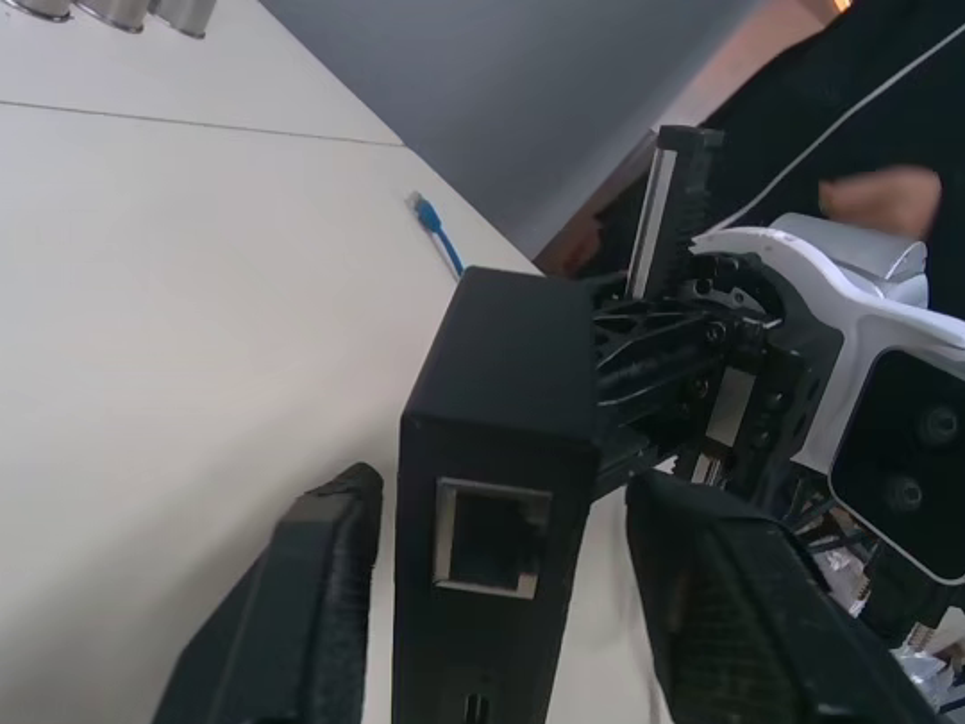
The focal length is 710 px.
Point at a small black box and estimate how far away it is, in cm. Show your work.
Pixel: (495, 433)
Edges: (398, 515), (579, 543)
Span in the image = √((579 − 398)² + (543 − 515)²) = 183 px
True span ≈ 2.3 cm
Depth = focal length × true span ÷ span in the image = 710 × 2.3 ÷ 183 = 8.9 cm
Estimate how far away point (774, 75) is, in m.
0.849
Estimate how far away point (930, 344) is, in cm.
14.2
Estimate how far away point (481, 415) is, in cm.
8.3
